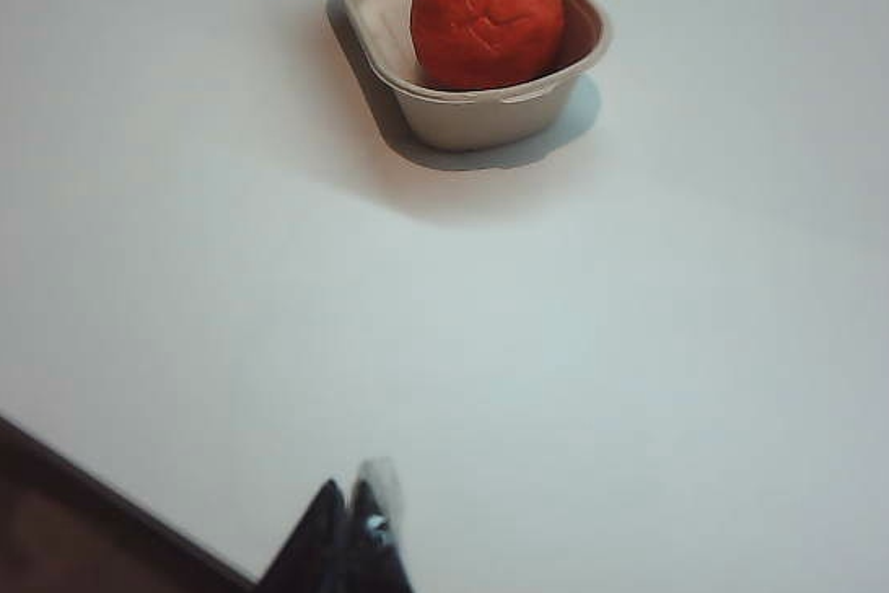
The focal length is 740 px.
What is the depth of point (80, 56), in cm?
42.4
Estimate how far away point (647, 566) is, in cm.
23.0
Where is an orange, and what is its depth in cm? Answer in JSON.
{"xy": [486, 4], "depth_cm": 33.4}
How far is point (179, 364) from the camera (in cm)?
28.5
